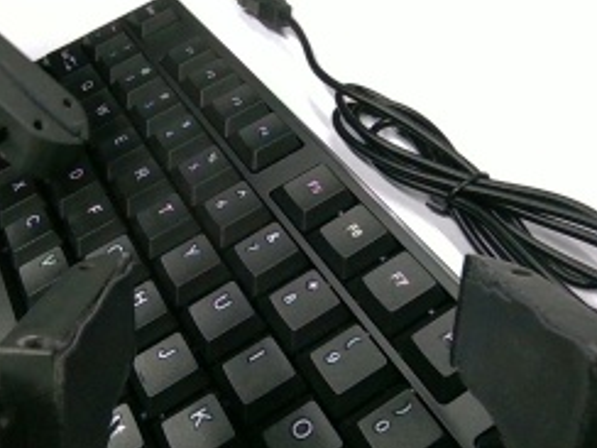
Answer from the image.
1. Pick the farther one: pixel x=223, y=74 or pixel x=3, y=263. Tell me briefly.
Farther: pixel x=223, y=74
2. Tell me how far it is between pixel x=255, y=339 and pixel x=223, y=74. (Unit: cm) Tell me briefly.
Roughly 10.2 centimetres.
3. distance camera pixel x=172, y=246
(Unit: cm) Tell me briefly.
Somewhere near 15.4 centimetres.
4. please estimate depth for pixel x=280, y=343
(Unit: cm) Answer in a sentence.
That's 13.4 centimetres.
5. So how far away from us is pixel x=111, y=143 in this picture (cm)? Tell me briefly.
Close to 17.9 centimetres.
